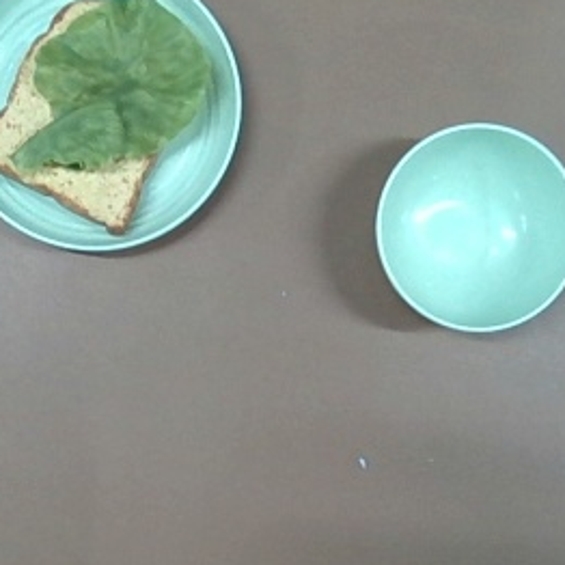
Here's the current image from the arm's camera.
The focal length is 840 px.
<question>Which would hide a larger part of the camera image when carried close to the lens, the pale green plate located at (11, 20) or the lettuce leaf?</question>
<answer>the pale green plate</answer>
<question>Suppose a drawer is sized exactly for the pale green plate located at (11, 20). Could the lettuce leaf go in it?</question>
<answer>yes</answer>
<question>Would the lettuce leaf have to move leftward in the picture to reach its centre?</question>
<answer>no</answer>
